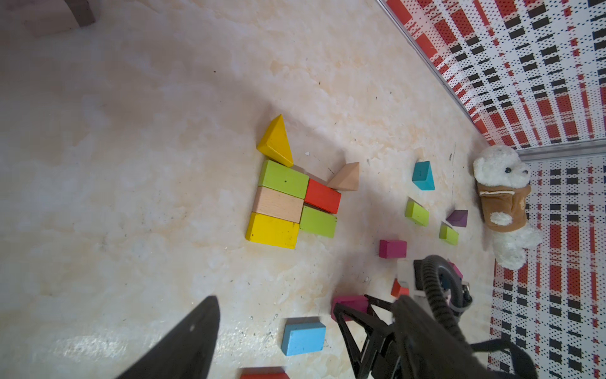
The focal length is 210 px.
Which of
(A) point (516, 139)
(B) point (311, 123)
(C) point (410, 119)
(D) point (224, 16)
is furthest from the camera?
(A) point (516, 139)

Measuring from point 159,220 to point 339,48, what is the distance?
33.2 centimetres

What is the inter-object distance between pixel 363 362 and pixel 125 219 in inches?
10.66

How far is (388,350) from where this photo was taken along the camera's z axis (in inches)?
8.66

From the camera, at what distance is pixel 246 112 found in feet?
0.82

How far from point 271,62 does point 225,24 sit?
2.42 inches

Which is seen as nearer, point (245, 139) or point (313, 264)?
point (245, 139)

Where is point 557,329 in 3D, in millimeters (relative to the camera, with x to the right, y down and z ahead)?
(687, 366, 581)

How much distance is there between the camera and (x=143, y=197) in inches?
7.67

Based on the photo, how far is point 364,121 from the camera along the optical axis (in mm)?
366

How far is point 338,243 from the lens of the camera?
12.77 inches

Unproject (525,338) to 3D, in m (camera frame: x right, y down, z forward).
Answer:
(0.638, 0.413, 0.619)

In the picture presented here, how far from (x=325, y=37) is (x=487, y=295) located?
0.81 meters

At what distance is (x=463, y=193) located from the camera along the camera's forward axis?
1.897 ft

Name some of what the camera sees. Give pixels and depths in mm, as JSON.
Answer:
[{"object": "yellow wedge", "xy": [276, 141], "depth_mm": 239}]

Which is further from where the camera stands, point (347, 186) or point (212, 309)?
point (347, 186)

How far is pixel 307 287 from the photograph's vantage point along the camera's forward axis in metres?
0.29

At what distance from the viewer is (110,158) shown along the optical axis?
0.600 feet
